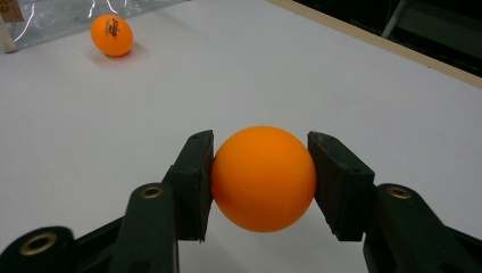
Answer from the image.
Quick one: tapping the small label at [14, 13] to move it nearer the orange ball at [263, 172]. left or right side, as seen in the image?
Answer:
left
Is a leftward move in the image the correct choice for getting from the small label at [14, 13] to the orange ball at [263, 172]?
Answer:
no
